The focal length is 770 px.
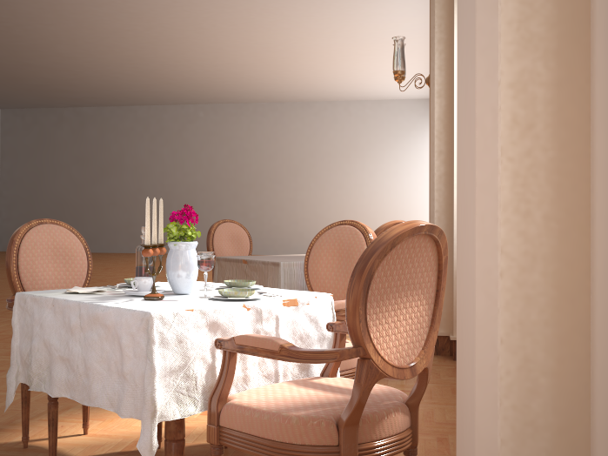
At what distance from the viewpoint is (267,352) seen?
6.57 ft

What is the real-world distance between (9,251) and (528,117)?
2.55 m

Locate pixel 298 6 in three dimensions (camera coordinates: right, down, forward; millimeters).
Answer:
(-76, -3191, 11056)

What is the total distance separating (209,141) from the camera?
804 inches

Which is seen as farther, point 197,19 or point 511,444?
point 197,19

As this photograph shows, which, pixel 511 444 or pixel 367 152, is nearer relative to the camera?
pixel 511 444

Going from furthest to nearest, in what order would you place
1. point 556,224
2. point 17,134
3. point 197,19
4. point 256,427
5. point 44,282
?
point 17,134 > point 197,19 > point 44,282 > point 256,427 > point 556,224

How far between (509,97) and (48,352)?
1863 millimetres

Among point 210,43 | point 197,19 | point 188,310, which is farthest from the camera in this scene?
point 210,43

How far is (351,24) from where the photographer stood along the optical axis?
12.1m

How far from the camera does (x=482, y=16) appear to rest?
109cm

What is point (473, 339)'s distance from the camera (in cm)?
113

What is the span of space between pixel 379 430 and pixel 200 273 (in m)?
11.3

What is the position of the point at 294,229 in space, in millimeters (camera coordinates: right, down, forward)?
(-253, 31, 20107)

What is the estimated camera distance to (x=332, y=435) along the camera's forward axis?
6.44 ft

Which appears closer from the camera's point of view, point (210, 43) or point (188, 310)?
point (188, 310)

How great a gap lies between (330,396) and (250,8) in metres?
9.69

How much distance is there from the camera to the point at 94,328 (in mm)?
2276

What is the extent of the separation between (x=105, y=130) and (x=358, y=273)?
19.9m

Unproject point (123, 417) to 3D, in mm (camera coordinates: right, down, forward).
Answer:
(-510, 533, 2167)

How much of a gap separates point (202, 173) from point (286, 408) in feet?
61.4

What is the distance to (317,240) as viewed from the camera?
11.1ft

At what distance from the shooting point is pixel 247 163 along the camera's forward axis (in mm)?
20279
